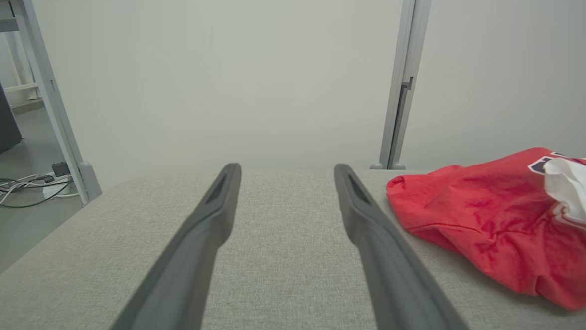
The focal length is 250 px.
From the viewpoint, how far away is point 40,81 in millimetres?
690

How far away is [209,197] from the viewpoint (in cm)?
8.5

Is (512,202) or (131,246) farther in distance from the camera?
(131,246)

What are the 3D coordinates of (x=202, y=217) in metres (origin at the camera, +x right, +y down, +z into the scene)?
(-0.028, 0.016, 0.076)

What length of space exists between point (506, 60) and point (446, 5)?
0.227m

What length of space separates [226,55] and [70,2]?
1.390 ft

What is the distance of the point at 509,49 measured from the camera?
1.966ft

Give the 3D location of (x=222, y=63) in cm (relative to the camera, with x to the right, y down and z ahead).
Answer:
(-19.0, -27.3, 64.4)

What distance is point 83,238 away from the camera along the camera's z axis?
1.029 ft

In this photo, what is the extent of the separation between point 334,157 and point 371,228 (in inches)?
27.15

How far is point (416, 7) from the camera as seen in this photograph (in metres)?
0.571

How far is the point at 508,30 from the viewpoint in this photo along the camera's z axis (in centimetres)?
57.9

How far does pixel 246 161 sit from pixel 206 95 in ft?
0.746

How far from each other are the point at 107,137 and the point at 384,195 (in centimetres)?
82.8

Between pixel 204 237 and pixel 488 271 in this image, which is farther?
pixel 488 271

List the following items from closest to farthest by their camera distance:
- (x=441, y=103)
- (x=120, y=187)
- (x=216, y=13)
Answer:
(x=120, y=187)
(x=216, y=13)
(x=441, y=103)

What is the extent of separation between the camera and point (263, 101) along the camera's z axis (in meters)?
0.685

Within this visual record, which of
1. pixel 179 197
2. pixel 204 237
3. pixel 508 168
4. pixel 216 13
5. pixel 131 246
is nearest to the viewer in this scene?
pixel 204 237

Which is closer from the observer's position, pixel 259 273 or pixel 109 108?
pixel 259 273

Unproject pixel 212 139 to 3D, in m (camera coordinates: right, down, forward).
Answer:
(-0.247, -0.078, 0.742)

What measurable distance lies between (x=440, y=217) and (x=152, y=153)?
79.9 cm

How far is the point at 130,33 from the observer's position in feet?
2.015

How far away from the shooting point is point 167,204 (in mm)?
370
